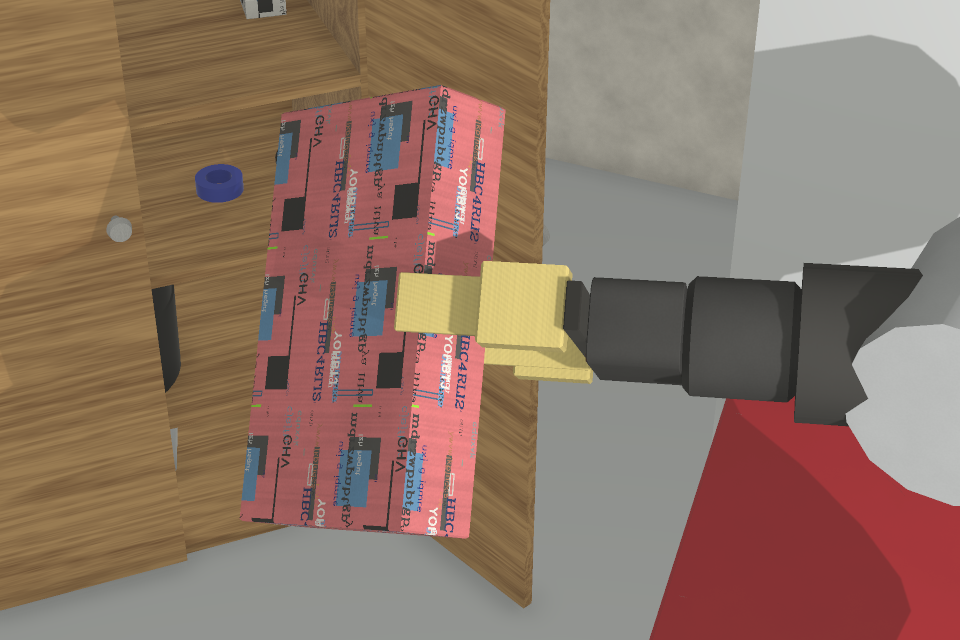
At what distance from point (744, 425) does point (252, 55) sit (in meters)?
1.12

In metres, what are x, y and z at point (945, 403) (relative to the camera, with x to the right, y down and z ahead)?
(0.170, 0.031, 0.642)

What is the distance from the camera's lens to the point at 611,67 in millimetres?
2885

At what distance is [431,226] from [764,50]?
0.32 meters

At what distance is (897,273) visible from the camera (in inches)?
26.37

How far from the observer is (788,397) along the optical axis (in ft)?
2.23

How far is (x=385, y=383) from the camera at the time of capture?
2.223 feet

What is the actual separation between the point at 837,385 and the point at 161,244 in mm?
1487

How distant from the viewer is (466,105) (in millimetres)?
693

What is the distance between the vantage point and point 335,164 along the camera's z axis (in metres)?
0.72

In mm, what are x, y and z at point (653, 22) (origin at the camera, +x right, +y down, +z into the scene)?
(278, -476, 2807)

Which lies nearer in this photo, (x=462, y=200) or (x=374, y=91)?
(x=462, y=200)

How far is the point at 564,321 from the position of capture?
643mm

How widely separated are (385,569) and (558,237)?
2.609ft

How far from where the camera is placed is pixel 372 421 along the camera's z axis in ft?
2.23

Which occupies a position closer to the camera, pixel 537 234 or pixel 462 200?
pixel 462 200

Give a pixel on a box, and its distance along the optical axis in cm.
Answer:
(331,309), 70.6 cm
